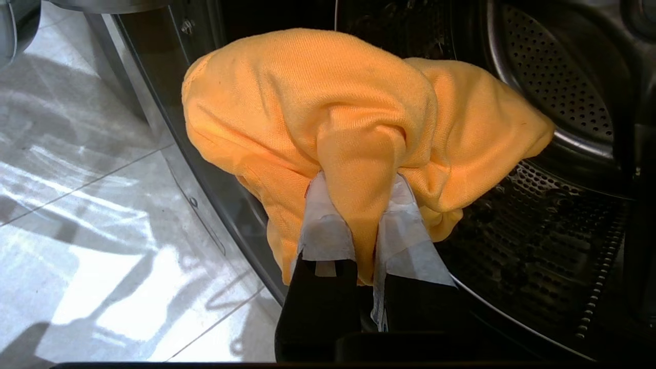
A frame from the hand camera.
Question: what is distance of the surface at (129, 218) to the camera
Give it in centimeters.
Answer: about 59.6 centimeters

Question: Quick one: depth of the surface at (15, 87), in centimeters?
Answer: about 60.5 centimeters

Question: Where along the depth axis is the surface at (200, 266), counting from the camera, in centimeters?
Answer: about 60.6 centimeters

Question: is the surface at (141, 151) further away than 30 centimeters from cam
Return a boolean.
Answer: true

